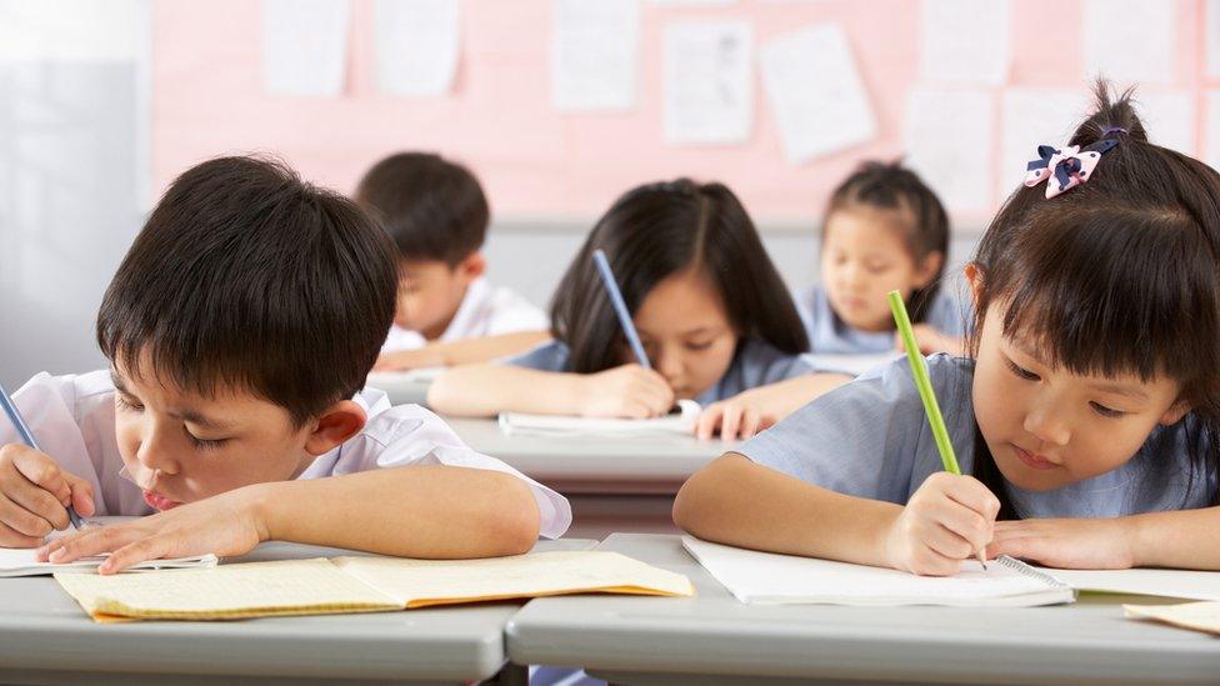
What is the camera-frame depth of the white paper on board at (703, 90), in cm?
409.0
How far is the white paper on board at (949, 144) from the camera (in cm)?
405.1
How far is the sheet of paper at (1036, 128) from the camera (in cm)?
405.5
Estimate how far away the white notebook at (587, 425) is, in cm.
196.0
